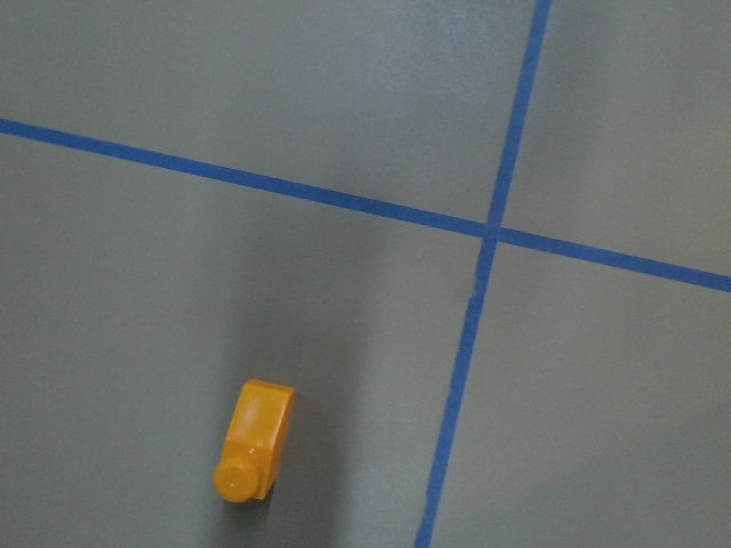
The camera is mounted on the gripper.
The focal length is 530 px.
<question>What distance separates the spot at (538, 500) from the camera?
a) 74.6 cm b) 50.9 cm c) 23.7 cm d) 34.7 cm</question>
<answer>d</answer>
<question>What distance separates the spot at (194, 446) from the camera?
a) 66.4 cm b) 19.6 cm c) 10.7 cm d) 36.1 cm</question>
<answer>d</answer>
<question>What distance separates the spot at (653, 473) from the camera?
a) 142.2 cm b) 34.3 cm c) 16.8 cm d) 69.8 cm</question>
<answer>b</answer>
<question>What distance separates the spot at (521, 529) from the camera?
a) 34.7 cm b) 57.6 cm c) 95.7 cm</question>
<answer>a</answer>
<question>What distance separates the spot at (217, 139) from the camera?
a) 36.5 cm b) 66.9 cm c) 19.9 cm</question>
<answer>a</answer>
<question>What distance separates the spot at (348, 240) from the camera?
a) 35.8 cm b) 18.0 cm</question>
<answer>a</answer>
